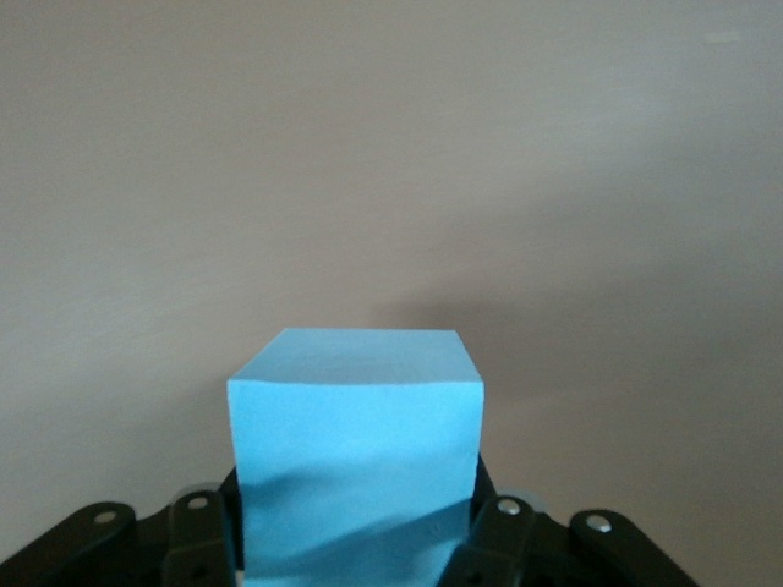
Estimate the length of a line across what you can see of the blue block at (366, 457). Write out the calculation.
Actual span ≈ 5.7 cm
Edges: (236, 457), (476, 457)
Apparent span = 476 - 236 = 240 px
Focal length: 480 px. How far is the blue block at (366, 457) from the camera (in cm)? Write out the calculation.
Depth = focal length × actual span / apparent span = 480 × 5.7 / 240 = 11.4 cm
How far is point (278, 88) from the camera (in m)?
0.239
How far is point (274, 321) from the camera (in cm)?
24.7
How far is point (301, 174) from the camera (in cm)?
24.2
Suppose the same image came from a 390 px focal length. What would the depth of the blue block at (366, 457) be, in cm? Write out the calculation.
Depth = focal length × actual span / apparent span = 390 × 5.7 / 240 = 9.3 cm
